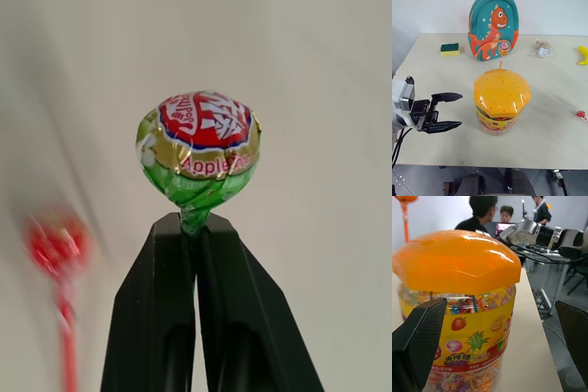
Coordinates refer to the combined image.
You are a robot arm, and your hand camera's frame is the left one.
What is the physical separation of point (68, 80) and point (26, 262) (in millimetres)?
88

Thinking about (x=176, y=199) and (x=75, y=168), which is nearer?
(x=176, y=199)

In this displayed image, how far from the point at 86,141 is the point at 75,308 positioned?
0.251 ft

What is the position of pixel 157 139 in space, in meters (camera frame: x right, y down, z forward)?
(-0.008, -0.012, 0.071)

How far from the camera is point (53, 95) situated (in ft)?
0.49

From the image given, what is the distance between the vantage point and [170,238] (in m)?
0.08

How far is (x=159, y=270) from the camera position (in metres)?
0.07

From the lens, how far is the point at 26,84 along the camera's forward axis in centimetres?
14.4

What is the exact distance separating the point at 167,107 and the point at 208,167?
18mm

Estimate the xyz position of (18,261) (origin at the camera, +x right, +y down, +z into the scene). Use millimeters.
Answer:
(-77, 28, 134)

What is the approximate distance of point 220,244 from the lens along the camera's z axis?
0.252 feet

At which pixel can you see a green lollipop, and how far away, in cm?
(199, 147), 6.9 cm

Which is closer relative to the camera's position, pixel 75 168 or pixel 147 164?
pixel 147 164

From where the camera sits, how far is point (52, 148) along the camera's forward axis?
0.15 m

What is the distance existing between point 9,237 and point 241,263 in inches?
4.34

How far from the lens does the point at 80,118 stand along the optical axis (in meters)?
0.15

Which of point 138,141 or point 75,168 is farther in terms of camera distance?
point 75,168

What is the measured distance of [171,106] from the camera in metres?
0.07
